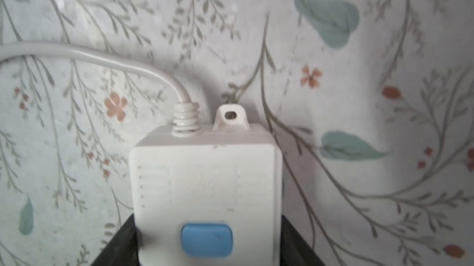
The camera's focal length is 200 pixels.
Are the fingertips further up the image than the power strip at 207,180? No.
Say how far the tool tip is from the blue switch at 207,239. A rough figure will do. 1 in.
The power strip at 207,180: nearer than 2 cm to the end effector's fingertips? No.
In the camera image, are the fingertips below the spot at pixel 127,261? No.
